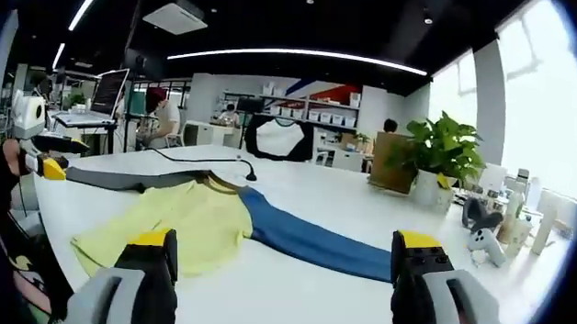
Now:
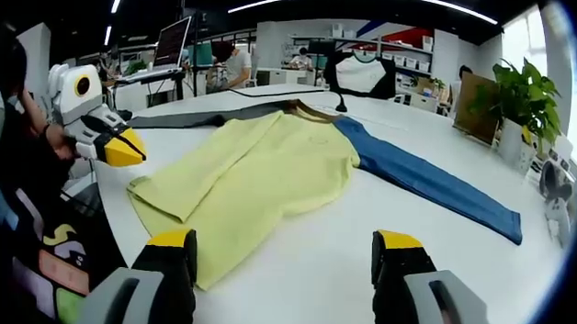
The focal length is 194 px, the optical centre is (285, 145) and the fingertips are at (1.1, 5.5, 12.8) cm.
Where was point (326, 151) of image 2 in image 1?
[225, 222]
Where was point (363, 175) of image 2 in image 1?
[251, 245]
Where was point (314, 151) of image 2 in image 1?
[215, 222]
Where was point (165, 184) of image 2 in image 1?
[99, 242]
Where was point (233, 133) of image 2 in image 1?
[151, 201]
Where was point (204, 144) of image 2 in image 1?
[127, 209]
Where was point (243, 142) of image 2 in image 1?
[157, 210]
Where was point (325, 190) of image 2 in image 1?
[215, 258]
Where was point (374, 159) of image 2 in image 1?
[264, 230]
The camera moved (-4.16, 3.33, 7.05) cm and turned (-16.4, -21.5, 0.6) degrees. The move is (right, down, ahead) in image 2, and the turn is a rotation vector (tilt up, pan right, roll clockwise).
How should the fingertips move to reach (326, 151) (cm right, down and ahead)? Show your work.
In image 1: (225, 222)
Lens distortion: too large to triangulate
Depth ~ 29.0 cm
Right of the camera ~ 6.3 cm
Down from the camera ~ 1.0 cm
Offset = (right, down, depth) - fingertips = (6.3, 1.0, 29.0) - (1.1, 5.5, 12.8) = (5.2, -4.5, 16.2) cm
Between the fingers? no
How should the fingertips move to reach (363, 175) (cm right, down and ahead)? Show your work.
In image 1: (251, 245)
Lens distortion: too large to triangulate
Depth ~ 24.3 cm
Right of the camera ~ 10.5 cm
Down from the camera ~ 4.1 cm
Offset = (right, down, depth) - fingertips = (10.5, 4.1, 24.3) - (1.1, 5.5, 12.8) = (9.4, -1.4, 11.5) cm
Between the fingers? no
